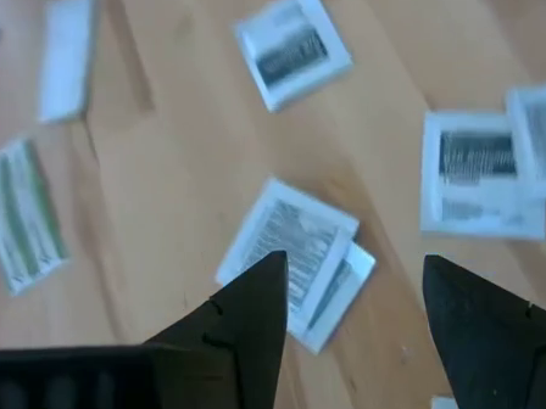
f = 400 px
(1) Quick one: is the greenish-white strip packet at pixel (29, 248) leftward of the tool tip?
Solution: yep
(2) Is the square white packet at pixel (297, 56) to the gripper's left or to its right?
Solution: left
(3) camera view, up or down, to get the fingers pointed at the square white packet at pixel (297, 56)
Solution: up
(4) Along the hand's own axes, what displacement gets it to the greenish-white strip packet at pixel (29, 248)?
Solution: left by 7.0 inches / down by 1.8 inches / forward by 4.0 inches
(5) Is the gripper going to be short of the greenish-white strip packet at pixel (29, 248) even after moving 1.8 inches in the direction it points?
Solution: yep
